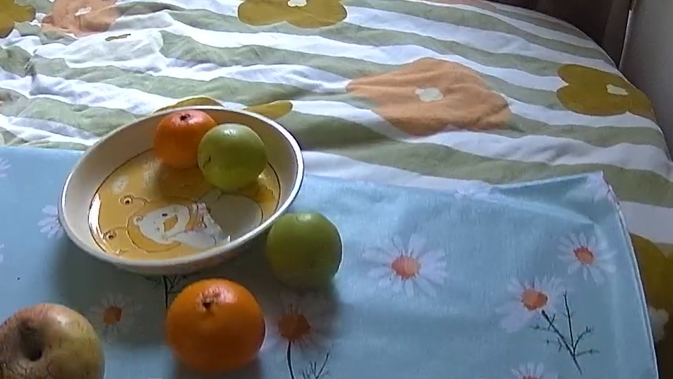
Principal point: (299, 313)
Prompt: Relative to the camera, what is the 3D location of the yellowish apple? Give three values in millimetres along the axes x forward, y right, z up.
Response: (266, -151, -55)

